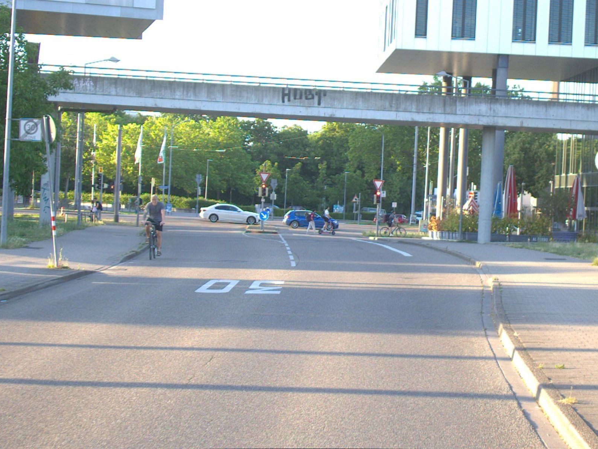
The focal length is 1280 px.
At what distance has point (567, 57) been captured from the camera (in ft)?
233

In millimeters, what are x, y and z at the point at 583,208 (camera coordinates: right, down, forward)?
(13988, -761, 62845)

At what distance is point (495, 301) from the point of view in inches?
881

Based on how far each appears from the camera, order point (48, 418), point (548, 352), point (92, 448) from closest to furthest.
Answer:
point (92, 448)
point (48, 418)
point (548, 352)

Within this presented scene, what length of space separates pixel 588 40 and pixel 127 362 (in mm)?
61832

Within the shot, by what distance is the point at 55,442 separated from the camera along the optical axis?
27.8 ft

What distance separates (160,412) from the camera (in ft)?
32.2

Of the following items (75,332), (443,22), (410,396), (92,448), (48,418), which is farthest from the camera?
(443,22)

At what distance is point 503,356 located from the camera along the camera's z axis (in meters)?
13.9

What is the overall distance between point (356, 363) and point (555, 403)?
3364 mm

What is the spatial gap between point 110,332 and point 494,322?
5623 mm

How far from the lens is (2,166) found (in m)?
42.3

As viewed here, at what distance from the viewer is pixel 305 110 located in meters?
59.3

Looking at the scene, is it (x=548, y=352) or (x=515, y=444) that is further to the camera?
(x=548, y=352)

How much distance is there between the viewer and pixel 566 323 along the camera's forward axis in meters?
17.0

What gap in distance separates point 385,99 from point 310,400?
49.6 metres

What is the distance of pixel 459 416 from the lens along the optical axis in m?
9.67

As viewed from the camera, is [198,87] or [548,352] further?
[198,87]

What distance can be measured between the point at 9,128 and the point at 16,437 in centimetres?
3319

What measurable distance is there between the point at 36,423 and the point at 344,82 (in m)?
51.0

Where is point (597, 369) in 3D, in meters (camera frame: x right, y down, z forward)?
(2.81, 1.35, 12.06)

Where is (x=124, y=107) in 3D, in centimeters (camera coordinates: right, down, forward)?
(-824, -547, 6043)

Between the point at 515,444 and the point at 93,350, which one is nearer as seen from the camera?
the point at 515,444
